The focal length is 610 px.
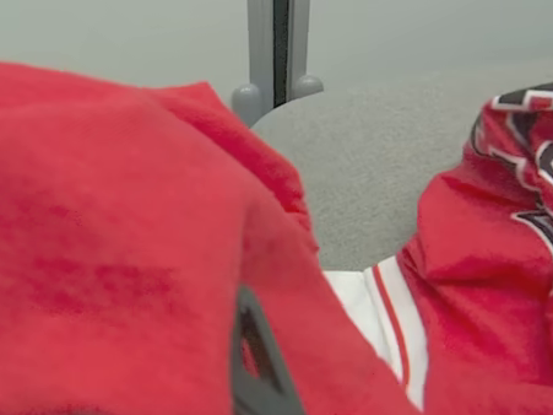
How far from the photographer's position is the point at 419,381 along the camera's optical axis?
0.773 ft

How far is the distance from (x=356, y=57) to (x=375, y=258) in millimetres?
522

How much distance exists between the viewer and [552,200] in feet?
0.860

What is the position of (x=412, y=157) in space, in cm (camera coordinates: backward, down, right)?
(-38.9, -3.0, 8.4)

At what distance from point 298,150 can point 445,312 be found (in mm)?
198

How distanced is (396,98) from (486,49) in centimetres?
42.2

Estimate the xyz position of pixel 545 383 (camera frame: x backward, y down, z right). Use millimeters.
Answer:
(-227, 66, 100)

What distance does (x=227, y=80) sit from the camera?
762 millimetres

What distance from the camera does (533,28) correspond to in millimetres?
826

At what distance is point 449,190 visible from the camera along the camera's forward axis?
0.300 meters

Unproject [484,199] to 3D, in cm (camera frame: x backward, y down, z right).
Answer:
(-29.7, -0.3, 9.8)

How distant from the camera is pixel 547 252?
0.262 m

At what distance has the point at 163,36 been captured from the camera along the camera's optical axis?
71.2 centimetres

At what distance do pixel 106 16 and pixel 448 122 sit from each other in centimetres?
43.1

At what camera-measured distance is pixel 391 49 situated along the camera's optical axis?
797mm

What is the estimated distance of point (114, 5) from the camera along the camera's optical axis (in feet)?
2.224

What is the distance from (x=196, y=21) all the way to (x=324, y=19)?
0.506 feet
